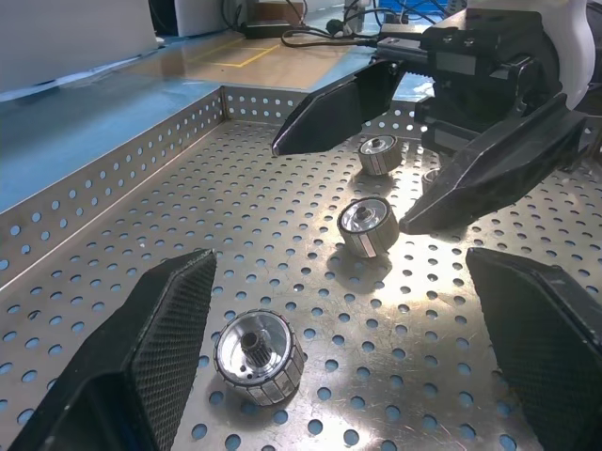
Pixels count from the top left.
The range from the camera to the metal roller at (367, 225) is 0.225 m.
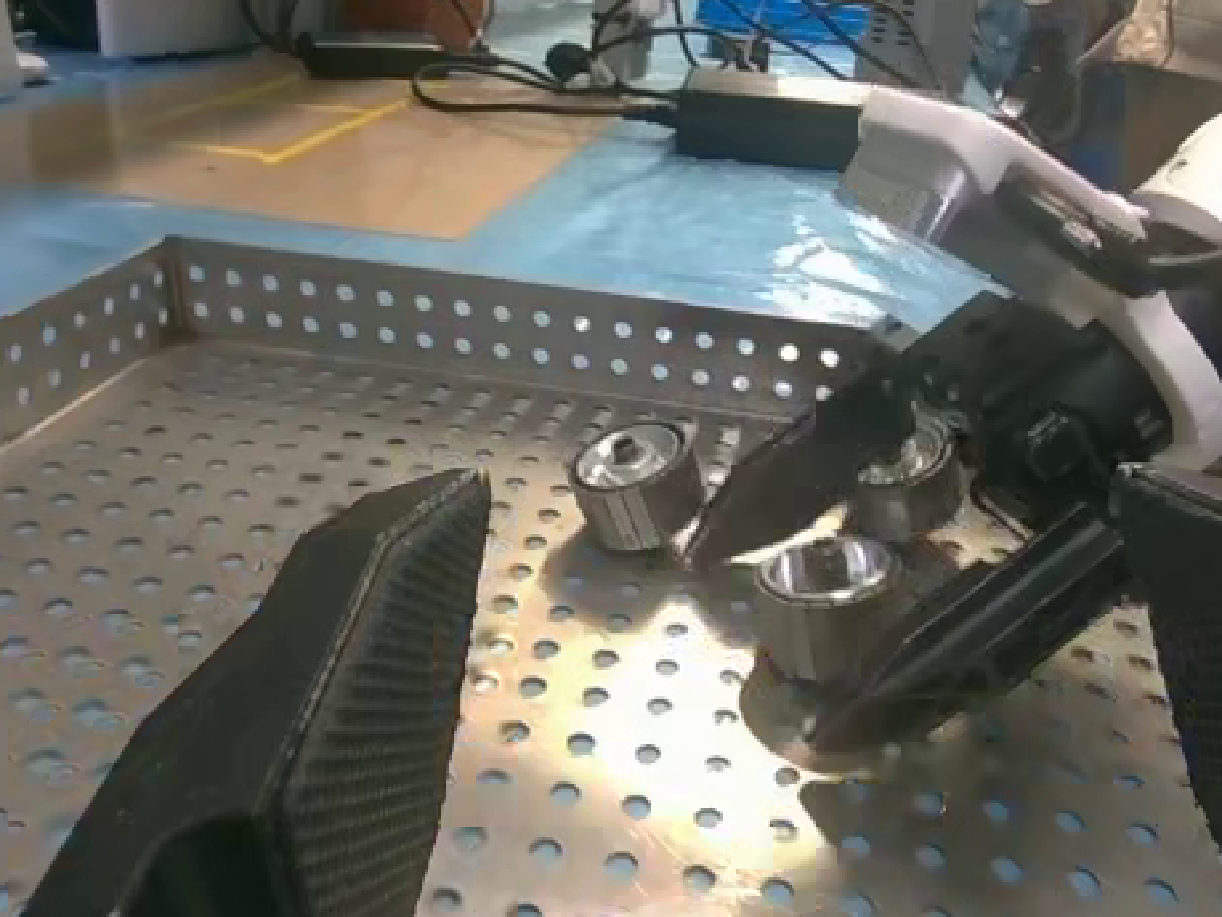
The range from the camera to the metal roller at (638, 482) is 0.280 m.
